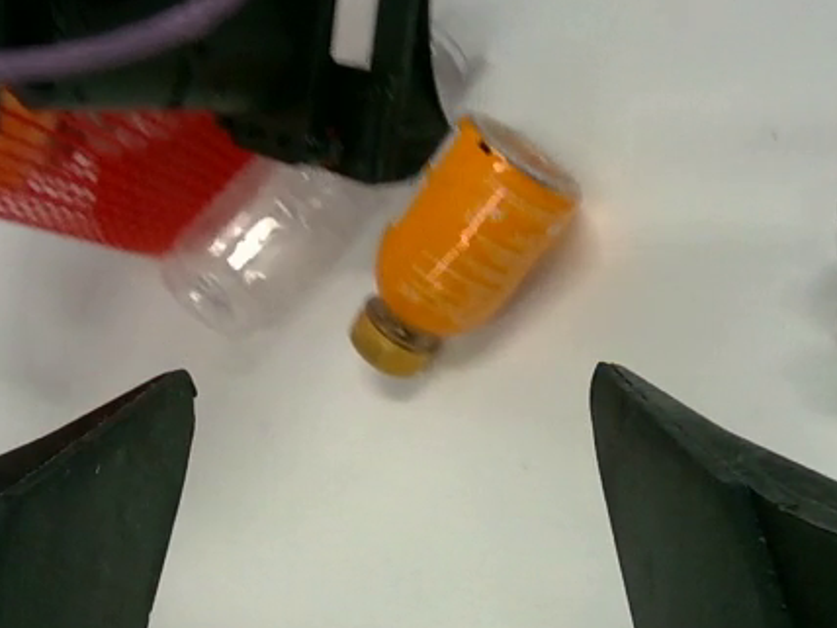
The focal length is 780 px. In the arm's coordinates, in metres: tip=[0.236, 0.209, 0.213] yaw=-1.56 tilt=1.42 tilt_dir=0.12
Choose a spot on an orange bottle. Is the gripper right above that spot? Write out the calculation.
Orange bottle: pixel (474, 233)
Spot straight below the gripper: (694, 541)
Offset right in the picture ≈ -0.050 m
Offset up in the picture ≈ 0.119 m
Picture right, in the arm's axes = (cos(yaw), sin(yaw)) = (cos(-1.56), sin(-1.56)) = (0.011, -1.000)
Picture up, in the arm's axes = (-sin(yaw), cos(yaw)) = (1.000, 0.011)
Move = offset right × picture right + offset up × picture up = -0.050 × (0.011, -1.000) + 0.119 × (1.000, 0.011) = (0.118, 0.051) m
New position = tip + move = (0.236, 0.209) + (0.118, 0.051) = (0.354, 0.260) m
Distance to move = √(0.118² + 0.051²) = 0.129 m
Lined up (within 0.02 m)? 0.129 ≥ 0.02, so no
